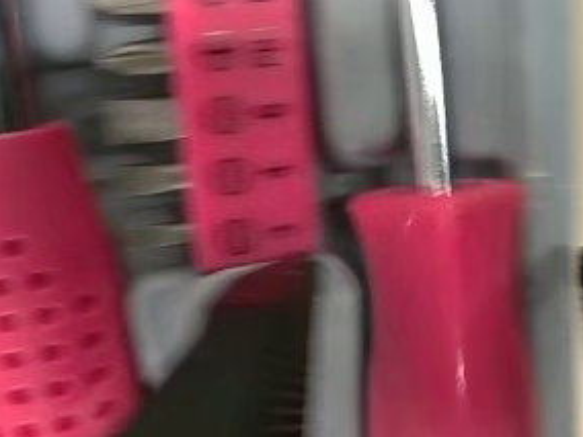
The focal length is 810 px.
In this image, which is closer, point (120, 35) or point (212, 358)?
point (212, 358)

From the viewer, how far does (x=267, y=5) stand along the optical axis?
0.321 feet

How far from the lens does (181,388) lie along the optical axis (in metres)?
0.072

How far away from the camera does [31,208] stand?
10.1 cm

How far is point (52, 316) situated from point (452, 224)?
5.1 cm

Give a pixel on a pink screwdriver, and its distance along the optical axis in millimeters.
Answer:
[452,435], 93 millimeters

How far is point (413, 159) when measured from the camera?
0.104 m

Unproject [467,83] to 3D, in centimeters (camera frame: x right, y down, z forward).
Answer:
(2.2, -1.7, 10.1)

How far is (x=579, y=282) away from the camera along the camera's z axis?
10.1cm

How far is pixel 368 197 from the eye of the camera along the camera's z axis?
0.102 m

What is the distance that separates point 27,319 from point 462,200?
0.179ft

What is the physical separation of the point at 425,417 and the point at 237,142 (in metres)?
0.041

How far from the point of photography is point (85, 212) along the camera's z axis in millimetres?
104

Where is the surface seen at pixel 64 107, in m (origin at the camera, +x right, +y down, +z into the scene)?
(-0.028, -0.014, 0.102)

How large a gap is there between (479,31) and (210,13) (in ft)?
0.110

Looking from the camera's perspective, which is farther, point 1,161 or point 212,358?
point 1,161

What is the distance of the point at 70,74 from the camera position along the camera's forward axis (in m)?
0.101
